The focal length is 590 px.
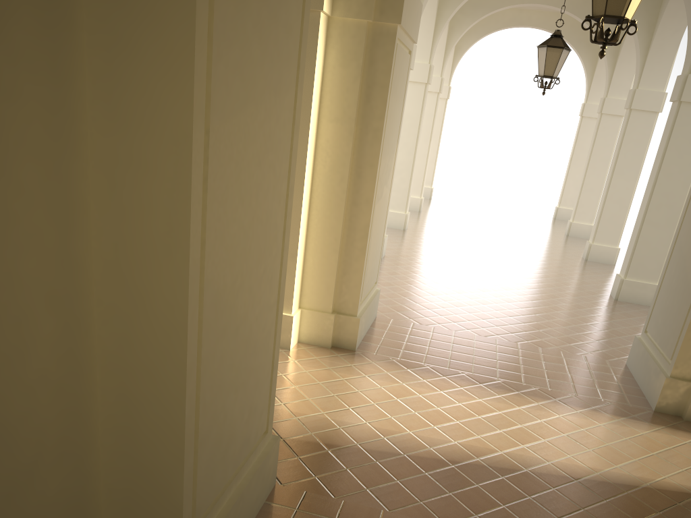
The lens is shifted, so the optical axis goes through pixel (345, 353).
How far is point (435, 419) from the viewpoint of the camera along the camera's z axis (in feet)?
19.2

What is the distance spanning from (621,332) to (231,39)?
8580 mm

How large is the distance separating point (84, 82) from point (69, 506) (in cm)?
185

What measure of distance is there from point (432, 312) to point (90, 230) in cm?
709

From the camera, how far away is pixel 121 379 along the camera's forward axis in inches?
108

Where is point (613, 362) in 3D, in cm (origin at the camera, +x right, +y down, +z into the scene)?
(367, 13, 808)

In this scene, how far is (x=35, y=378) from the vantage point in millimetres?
2349

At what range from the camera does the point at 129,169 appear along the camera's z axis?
93.8 inches

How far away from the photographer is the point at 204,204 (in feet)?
8.27

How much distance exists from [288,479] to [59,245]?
278 cm

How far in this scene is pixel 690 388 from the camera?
6.55 meters

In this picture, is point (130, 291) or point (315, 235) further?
point (315, 235)

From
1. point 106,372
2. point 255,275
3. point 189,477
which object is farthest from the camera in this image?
point 255,275

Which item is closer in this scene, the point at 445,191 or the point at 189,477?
the point at 189,477

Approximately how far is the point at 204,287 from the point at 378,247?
5.39 m

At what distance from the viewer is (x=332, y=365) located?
6.79 meters

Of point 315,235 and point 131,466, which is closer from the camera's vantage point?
point 131,466

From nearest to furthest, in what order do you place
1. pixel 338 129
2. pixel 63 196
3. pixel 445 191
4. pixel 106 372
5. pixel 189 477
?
pixel 63 196
pixel 106 372
pixel 189 477
pixel 338 129
pixel 445 191

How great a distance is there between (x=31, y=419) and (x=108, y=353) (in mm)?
463

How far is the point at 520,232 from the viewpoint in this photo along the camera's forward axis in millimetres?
17832

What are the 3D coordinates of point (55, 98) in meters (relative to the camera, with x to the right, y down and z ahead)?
(-1.06, -0.93, 2.15)

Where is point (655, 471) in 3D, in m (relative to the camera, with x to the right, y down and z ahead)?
(2.87, 1.09, 5.46)

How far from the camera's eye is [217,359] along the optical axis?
2992 millimetres
